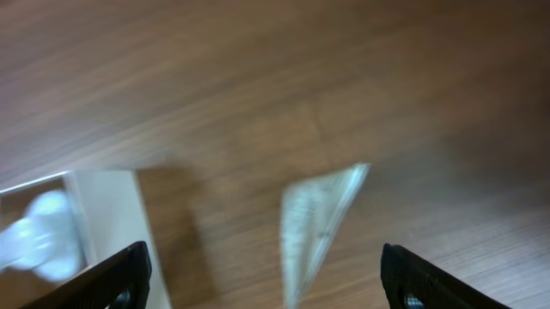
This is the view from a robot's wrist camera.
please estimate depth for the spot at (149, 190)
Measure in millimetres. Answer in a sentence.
The range from the camera to the spot at (149, 190) is 348 millimetres.
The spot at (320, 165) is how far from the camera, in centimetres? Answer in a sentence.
The camera sees the spot at (320, 165) at a depth of 33.7 centimetres.
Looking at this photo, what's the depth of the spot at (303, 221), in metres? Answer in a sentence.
From where the picture was taken, the spot at (303, 221) is about 0.334 metres away.
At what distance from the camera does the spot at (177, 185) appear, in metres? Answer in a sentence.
The distance from the camera to the spot at (177, 185) is 0.346 metres.
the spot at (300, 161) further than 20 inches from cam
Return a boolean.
False
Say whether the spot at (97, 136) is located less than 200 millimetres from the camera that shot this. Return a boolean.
False
